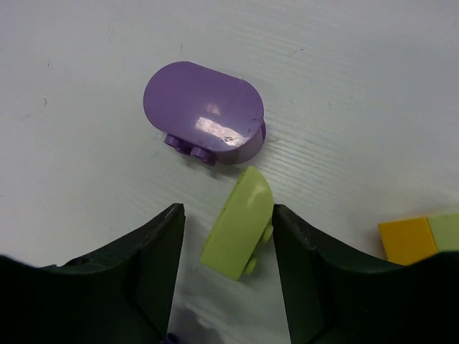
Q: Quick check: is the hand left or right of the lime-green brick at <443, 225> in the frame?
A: left
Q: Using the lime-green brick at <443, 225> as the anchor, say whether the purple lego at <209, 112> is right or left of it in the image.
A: left
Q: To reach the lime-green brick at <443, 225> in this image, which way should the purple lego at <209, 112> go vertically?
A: down
